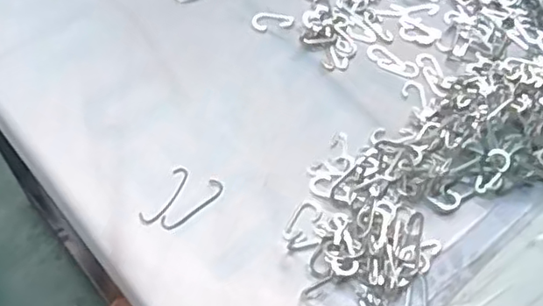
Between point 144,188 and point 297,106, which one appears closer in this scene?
point 144,188

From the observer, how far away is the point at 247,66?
532 millimetres

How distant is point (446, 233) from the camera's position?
459mm

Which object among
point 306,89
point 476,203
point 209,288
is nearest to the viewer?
point 209,288

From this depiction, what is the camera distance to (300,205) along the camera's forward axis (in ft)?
1.525

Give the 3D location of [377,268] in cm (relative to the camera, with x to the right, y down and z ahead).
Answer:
(7.4, 8.0, 42.7)

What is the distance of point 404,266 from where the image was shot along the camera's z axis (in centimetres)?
43.5

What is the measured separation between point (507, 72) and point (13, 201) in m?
1.127

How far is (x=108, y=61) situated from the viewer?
21.01 inches

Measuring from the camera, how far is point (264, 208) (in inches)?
18.19

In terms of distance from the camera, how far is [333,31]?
55.7 centimetres

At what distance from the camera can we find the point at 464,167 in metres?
0.475

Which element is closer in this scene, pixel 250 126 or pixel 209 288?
pixel 209 288

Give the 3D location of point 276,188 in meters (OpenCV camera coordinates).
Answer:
(0.004, 0.027, 0.472)

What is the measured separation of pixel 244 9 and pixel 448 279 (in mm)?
301

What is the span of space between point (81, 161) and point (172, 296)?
13.3 cm

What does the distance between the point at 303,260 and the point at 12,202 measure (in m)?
1.077

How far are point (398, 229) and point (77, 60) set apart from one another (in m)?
0.305

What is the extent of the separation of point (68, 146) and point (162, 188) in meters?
0.083

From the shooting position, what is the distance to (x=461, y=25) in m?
0.572

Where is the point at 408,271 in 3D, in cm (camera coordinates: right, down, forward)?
(9.7, 8.4, 43.5)

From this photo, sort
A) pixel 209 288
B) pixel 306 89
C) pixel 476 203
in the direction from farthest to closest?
pixel 306 89
pixel 476 203
pixel 209 288

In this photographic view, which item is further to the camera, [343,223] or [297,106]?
[297,106]
